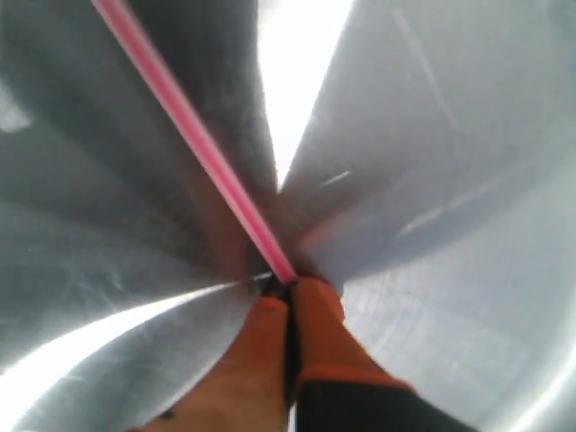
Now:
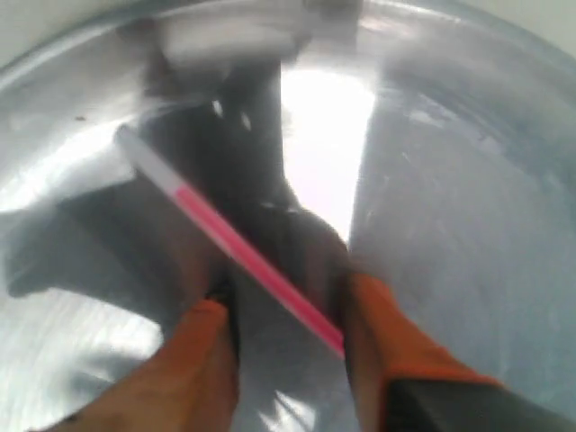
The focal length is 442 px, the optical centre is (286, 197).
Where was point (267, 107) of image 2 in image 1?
out of view
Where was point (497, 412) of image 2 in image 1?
on the gripper
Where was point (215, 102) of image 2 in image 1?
out of view
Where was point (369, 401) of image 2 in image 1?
on the gripper
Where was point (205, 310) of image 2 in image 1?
on the gripper
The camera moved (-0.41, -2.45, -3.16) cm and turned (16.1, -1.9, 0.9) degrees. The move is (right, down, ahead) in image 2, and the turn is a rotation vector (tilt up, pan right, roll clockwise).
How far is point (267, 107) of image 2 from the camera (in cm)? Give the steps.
Same point in image 1: out of view, so can't triangulate
Depth by eye: about 11.0 cm
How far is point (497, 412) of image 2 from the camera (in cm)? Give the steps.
Same point in image 1: it moves with the camera, so can't triangulate
Depth by eye: about 6.1 cm
